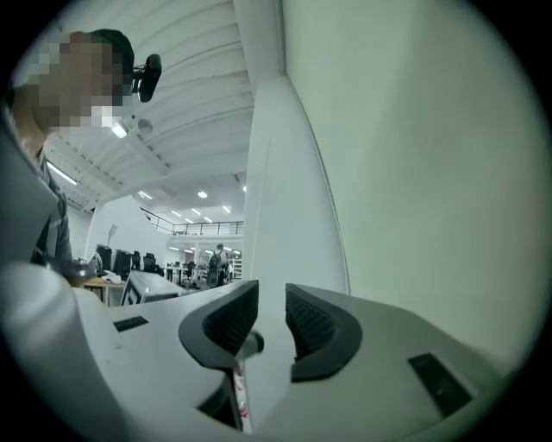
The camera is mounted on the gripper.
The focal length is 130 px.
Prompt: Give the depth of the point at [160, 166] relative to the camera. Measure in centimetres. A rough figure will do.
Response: 167 centimetres

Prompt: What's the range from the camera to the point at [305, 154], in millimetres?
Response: 348 millimetres

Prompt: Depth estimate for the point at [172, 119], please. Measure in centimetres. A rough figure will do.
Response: 107 centimetres

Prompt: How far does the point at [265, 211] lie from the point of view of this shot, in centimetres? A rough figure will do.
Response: 30 centimetres

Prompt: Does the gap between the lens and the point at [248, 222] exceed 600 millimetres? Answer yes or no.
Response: no

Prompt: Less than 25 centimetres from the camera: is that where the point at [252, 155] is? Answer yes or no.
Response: no

